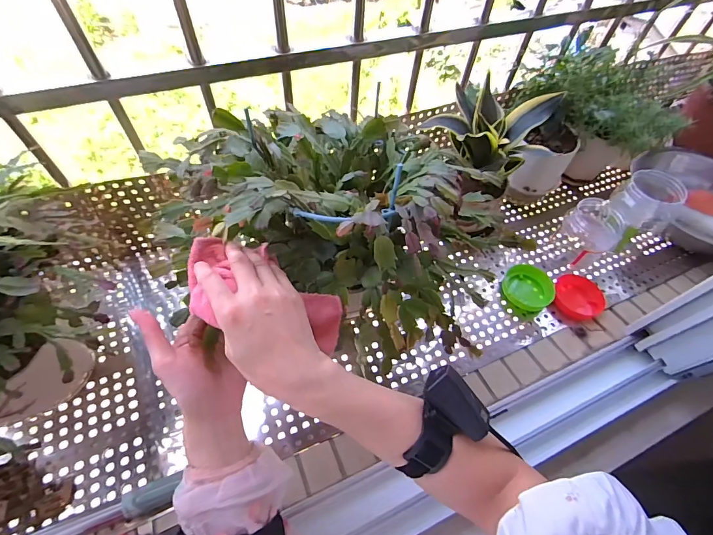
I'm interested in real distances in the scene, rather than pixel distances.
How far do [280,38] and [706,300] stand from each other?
702mm

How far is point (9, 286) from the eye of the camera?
0.370 metres

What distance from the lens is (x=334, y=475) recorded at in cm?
50.1

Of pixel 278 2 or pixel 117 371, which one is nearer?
pixel 278 2

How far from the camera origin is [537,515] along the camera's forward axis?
0.274 meters

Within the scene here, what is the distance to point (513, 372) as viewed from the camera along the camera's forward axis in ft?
1.958

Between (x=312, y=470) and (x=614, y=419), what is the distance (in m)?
0.463

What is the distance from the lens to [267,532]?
35.6 cm

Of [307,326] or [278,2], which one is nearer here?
[307,326]

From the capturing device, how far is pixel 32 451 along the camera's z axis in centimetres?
51.5

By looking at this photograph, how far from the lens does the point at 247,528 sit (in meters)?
0.345

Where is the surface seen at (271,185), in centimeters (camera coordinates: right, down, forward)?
(-8.3, -8.0, 36.7)

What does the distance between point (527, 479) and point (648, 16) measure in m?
0.929

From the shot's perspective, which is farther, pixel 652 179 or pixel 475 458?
pixel 652 179

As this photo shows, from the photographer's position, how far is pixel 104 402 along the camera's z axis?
55.3 cm

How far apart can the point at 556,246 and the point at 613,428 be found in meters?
0.343

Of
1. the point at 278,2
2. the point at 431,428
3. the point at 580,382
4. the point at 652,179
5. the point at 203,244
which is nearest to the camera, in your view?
the point at 431,428

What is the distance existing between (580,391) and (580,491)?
12.95 inches

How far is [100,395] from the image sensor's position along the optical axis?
559 mm

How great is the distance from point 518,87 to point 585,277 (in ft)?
1.306

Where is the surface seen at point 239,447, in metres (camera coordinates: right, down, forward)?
(-0.117, 0.181, 0.375)

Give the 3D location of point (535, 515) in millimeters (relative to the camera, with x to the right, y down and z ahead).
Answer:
(136, 189, 275)

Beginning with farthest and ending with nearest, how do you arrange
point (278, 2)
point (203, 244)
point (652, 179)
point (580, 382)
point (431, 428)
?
point (652, 179), point (580, 382), point (278, 2), point (203, 244), point (431, 428)
